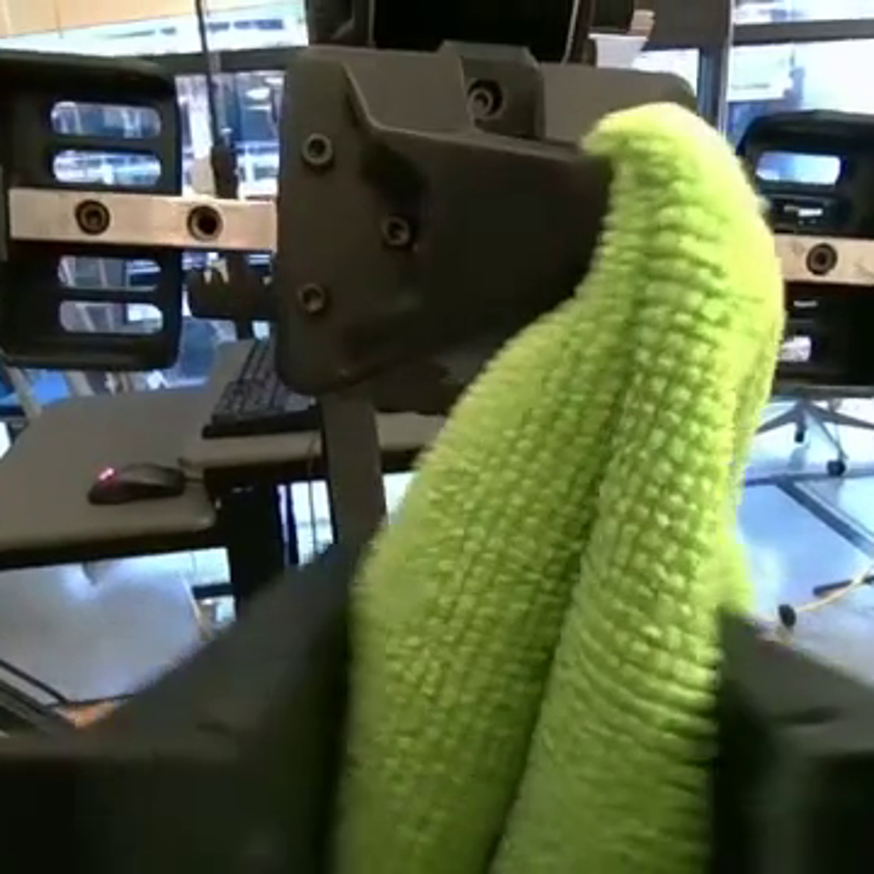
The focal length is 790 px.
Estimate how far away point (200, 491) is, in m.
1.07
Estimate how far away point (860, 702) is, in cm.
6.2
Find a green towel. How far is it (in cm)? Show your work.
Location: (549, 579)
Edge pixels: (417, 478), (735, 518)
Size in the image = √((735 − 417)² + (518 − 478)²) = 321 px
Real size ≈ 3.2 cm
Distance from the camera = focal length × real size ÷ size in the image = 790 × 3.2 ÷ 321 = 7.9 cm
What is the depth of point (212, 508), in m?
1.03
